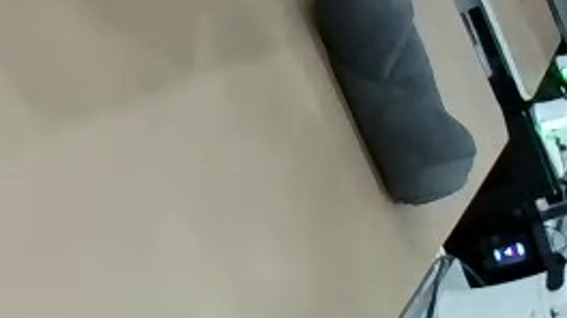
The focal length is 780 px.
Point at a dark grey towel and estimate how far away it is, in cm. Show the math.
Location: (419, 147)
Edges: (348, 101), (430, 64)
Apparent size = √((430 - 348)² + (101 - 64)²) = 90 px
True size ≈ 7.6 cm
Distance from the camera = focal length · true size / apparent size = 780 · 7.6 / 90 = 65.9 cm
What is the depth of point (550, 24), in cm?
273.2
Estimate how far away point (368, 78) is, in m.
0.63
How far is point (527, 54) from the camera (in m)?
2.12
